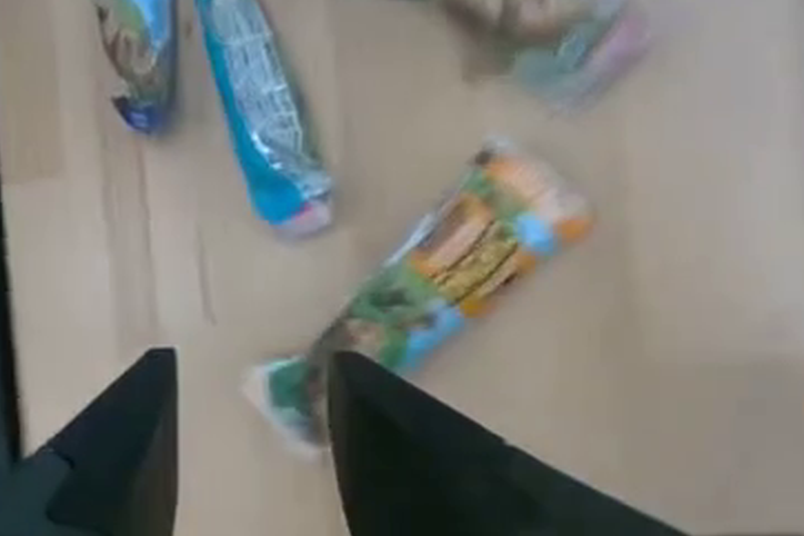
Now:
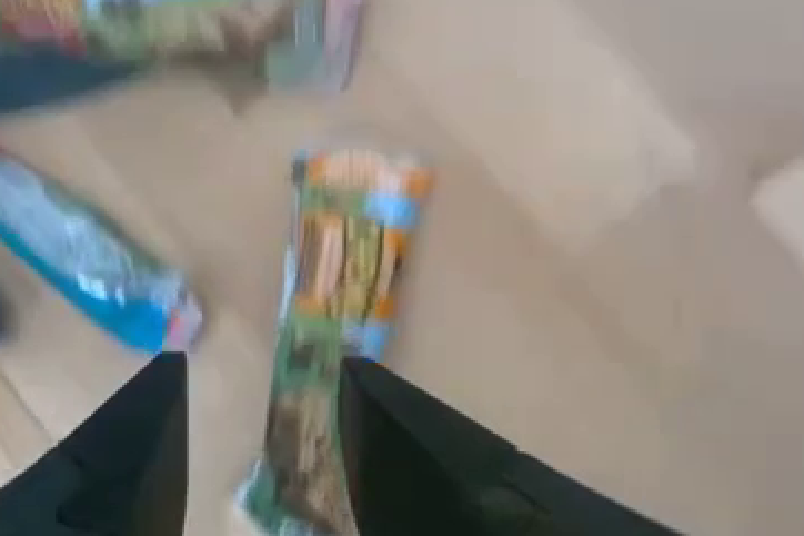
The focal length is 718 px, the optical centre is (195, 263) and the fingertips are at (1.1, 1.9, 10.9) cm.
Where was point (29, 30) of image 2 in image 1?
out of view
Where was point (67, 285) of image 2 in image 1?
[240, 130]
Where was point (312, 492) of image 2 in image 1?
[320, 402]
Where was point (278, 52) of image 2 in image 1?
[537, 52]
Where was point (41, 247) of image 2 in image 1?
[237, 88]
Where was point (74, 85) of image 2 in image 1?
out of view
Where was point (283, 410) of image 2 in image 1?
[346, 329]
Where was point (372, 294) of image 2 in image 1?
[472, 289]
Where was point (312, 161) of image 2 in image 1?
[499, 157]
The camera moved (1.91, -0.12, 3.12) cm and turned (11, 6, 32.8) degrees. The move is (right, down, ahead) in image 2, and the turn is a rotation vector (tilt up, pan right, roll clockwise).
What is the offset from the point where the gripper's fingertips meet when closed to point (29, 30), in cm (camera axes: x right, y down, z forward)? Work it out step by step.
In image 1: out of view, so can't triangulate
Estimated depth ~ 24.0 cm
Right of the camera = (x - centre x) * depth / focal length = (29 - 195) * 24.0 / 718 = -5.5 cm
Down from the camera = (y - centre y) * depth / focal length = (30 - 263) * 24.0 / 718 = -7.8 cm
From the fingertips = (right, down, depth) - fingertips = (-5.5, -7.8, 24.0) - (1.1, 1.9, 10.9) = (-6.6, -9.7, 13.1) cm
Between the fingers? no
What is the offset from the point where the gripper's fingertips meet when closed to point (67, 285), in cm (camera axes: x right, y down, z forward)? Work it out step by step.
In image 1: (240, 130)
Lens distortion: small
Without the rotation = (240, 130) rotated by (-11, -6, -32.8) degrees = (128, 280)
Parallax in x = 128 - 67 = 61 px
Pixels from centre = 128 - 195 = -67 px
Depth = (focal length * move right - pixels from centre * move ahead) / parallax = (718 * 1.91 - (-67) * 3.12) / 61 = (1371.38 - (-209.04)) / 61 = 1580.42 / 61 = 25.9 cm
Right of the camera = (x - centre x) * depth / focal length = (67 - 195) * 25.9 / 718 = -4.6 cm
Down from the camera = (y - centre y) * depth / focal length = (285 - 263) * 25.9 / 718 = 0.8 cm
From the fingertips = (right, down, depth) - fingertips = (-4.6, 0.8, 25.9) - (1.1, 1.9, 10.9) = (-5.7, -1.1, 15.0) cm
Between the fingers? no
